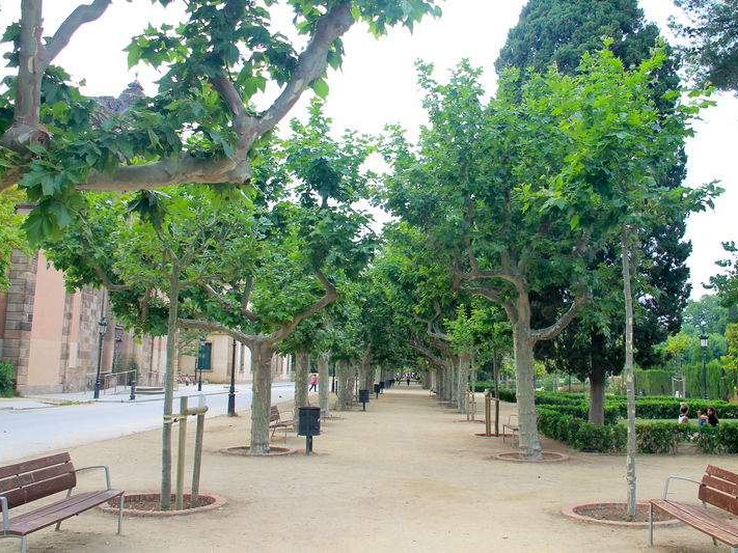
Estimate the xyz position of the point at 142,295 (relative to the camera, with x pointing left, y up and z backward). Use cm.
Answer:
(439, -36, -1314)

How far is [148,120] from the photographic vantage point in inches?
193

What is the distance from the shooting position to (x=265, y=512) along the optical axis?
874 cm

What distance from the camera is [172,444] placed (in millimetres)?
16737

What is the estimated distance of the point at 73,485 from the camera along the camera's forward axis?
747cm

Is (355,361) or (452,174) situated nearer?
(452,174)

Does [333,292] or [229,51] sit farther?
[333,292]

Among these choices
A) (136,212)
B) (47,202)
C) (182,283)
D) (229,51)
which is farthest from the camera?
(182,283)

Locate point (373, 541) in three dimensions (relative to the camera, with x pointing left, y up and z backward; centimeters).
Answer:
(-5, -285, -726)

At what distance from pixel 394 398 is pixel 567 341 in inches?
1211

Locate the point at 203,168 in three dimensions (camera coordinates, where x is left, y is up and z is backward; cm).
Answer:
(131, 86, -537)

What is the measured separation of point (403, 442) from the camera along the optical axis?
18.5 metres

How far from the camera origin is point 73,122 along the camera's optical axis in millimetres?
5524

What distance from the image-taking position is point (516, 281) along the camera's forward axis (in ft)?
47.9

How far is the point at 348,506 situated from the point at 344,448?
24.8 ft

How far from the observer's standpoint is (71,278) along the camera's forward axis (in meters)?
13.3

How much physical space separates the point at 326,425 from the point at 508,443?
24.1 feet

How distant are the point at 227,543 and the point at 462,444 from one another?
12.0 metres

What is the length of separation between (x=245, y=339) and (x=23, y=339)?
1116 inches

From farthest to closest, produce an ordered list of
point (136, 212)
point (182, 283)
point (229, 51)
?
point (182, 283), point (136, 212), point (229, 51)

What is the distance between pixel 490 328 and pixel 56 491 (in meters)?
16.1

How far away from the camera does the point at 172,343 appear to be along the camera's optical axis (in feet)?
29.4

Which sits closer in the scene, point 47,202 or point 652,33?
point 47,202
